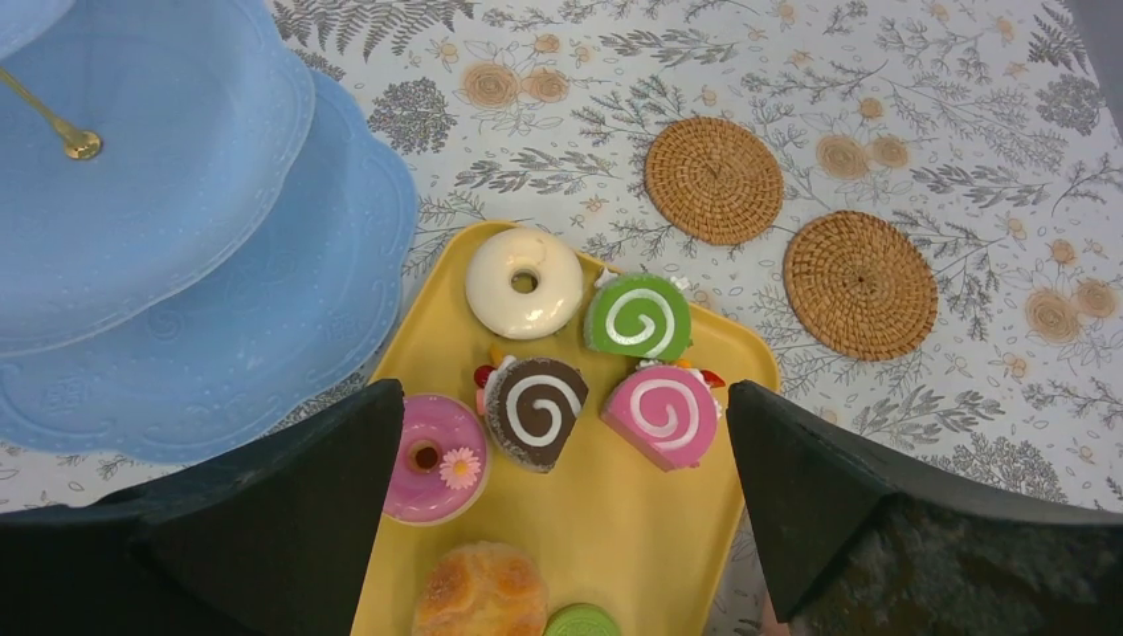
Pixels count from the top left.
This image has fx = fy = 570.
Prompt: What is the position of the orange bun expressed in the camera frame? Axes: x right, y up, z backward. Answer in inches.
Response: -1.6, -5.1, -10.7

